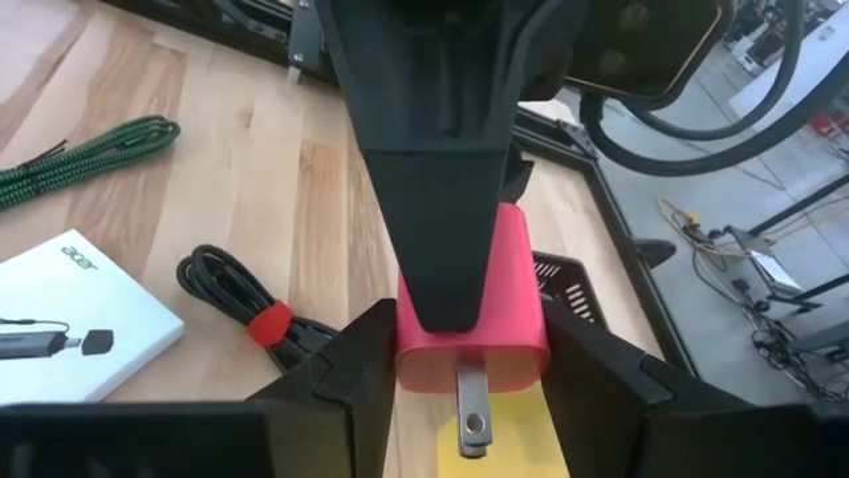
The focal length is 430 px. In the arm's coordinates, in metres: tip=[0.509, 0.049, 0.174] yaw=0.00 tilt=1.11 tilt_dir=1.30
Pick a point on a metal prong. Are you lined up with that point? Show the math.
Metal prong: at (472, 391)
Where the gripper would land, going straight down: (467, 314)
Offset right in the image ≈ -0.005 m
Offset up in the image ≈ -0.023 m
Image right, in the arm's axes = (cos(yaw), sin(yaw)) = (cos(0.00), sin(0.00)) = (1.000, 0.000)
Image up, in the arm's axes = (-sin(yaw), cos(yaw)) = (0.000, 1.000)
Move = offset right * image right + offset up * image up = -0.005 * (1.000, 0.000) + (-0.023) * (0.000, 1.000) = (-0.005, -0.023) m
New position = tip + move = (0.509, 0.049) + (-0.005, -0.023) = (0.504, 0.026) m
Length of the move = sqrt((-0.005)^2 + (-0.023)^2) = 0.024 m
Lined up (within 0.02 m)? 0.024 >= 0.02, so no
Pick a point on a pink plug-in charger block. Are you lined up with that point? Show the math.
Pink plug-in charger block: at (506, 340)
Where the gripper would land, going straight down: (467, 314)
Offset right in the image ≈ -0.004 m
Offset up in the image ≈ -0.016 m
Image right, in the arm's axes = (cos(yaw), sin(yaw)) = (cos(0.00), sin(0.00)) = (1.000, 0.000)
Image up, in the arm's axes = (-sin(yaw), cos(yaw)) = (0.000, 1.000)
Move = offset right * image right + offset up * image up = -0.004 * (1.000, 0.000) + (-0.016) * (0.000, 1.000) = (-0.004, -0.016) m
New position = tip + move = (0.509, 0.049) + (-0.004, -0.016) = (0.505, 0.033) m
Length of the move = sqrt((-0.004)^2 + (-0.016)^2) = 0.016 m
Lined up (within 0.02 m)? 0.016 < 0.02, so yes
